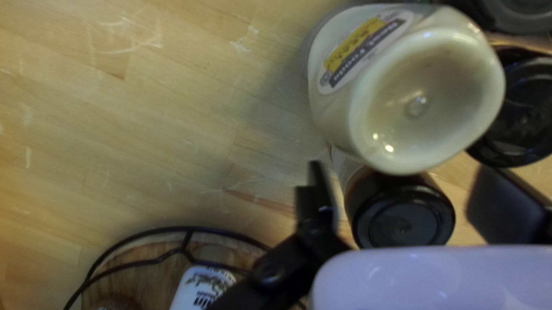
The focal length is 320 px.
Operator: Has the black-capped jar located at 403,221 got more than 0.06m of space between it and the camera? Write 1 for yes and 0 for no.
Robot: 1
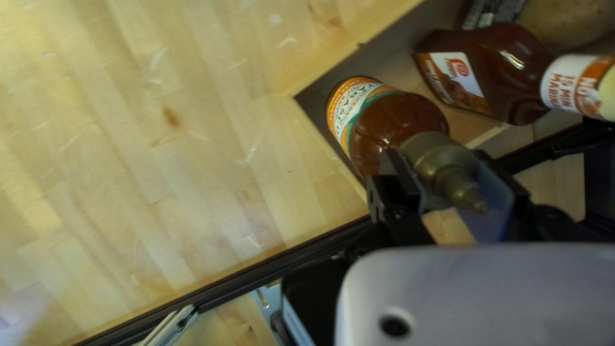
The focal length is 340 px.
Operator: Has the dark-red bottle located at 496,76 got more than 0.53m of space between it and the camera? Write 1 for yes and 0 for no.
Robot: 0
